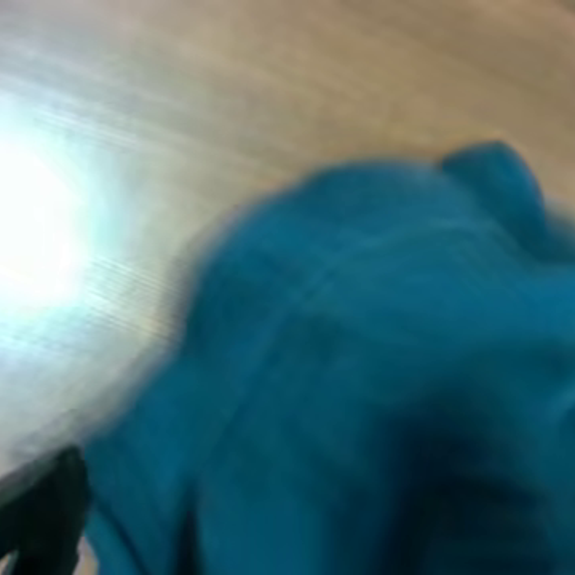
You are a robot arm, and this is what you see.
What lateral offset separates the cloth near (427, 348) from the gripper's fingertips (cm)? Answer in a sentence.

It's 6.1 cm right.

how far do I still have to push forward to be even with the cloth near (427, 348)
[cm] Tell me briefly.

23.9 cm.

